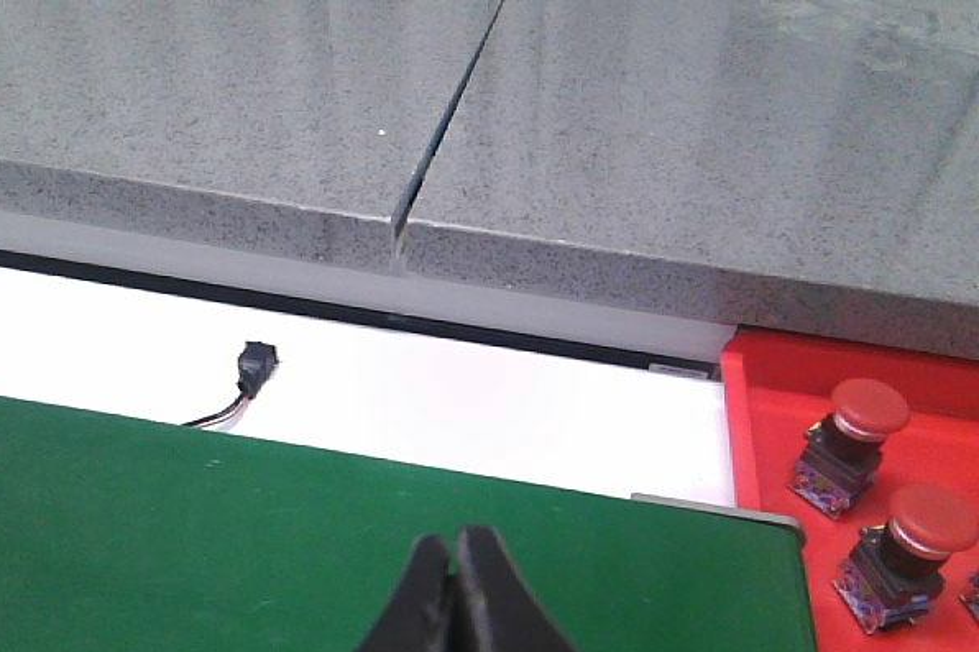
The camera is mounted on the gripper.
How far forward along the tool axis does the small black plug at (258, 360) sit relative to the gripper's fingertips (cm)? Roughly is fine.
About 39 cm.
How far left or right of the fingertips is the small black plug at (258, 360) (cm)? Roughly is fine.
Left by 13 cm.
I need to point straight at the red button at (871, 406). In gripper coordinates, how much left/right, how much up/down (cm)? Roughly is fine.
Right by 21 cm / down by 9 cm.
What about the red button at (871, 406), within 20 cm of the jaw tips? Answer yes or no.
No.
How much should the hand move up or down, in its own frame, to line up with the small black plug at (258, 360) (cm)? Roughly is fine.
Down by 10 cm.
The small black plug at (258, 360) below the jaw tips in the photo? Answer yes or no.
No.
